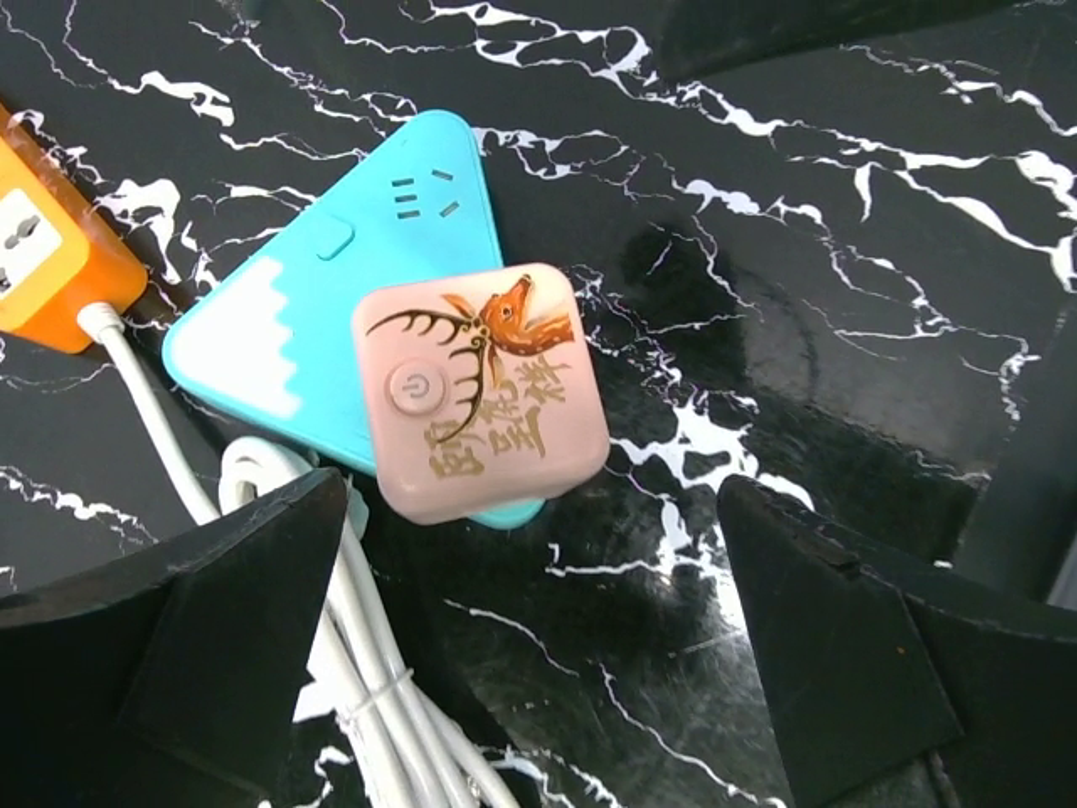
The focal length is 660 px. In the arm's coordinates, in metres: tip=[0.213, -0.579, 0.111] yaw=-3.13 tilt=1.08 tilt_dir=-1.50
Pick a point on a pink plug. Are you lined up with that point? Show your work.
Pink plug: at (480, 393)
Spot straight below the gripper: (535, 497)
Offset right in the image ≈ -0.014 m
Offset up in the image ≈ 0.024 m
Image right, in the arm's axes = (cos(yaw), sin(yaw)) = (cos(-3.13), sin(-3.13)) = (-1.000, -0.012)
Image up, in the arm's axes = (-sin(yaw), cos(yaw)) = (0.012, -1.000)
Move = offset right · image right + offset up · image up = -0.014 · (-1.000, -0.012) + 0.024 · (0.012, -1.000) = (0.014, -0.024) m
Target = tip + move = (0.213, -0.579) + (0.014, -0.024) = (0.227, -0.603) m
Length of the move = √(0.014² + (-0.024)²) = 0.028 m
Lined up (within 0.02 m)? 0.028 ≥ 0.02, so no
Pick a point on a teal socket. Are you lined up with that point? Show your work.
Teal socket: at (295, 305)
Spot straight below the gripper: (535, 497)
Offset right in the image ≈ -0.086 m
Offset up in the image ≈ 0.066 m
Image right, in the arm's axes = (cos(yaw), sin(yaw)) = (cos(-3.13), sin(-3.13)) = (-1.000, -0.012)
Image up, in the arm's axes = (-sin(yaw), cos(yaw)) = (0.012, -1.000)
Move = offset right · image right + offset up · image up = -0.086 · (-1.000, -0.012) + 0.066 · (0.012, -1.000) = (0.087, -0.065) m
Target = tip + move = (0.213, -0.579) + (0.087, -0.065) = (0.300, -0.644) m
Length of the move = √(0.087² + (-0.065)²) = 0.109 m
Lined up (within 0.02 m)? 0.109 ≥ 0.02, so no
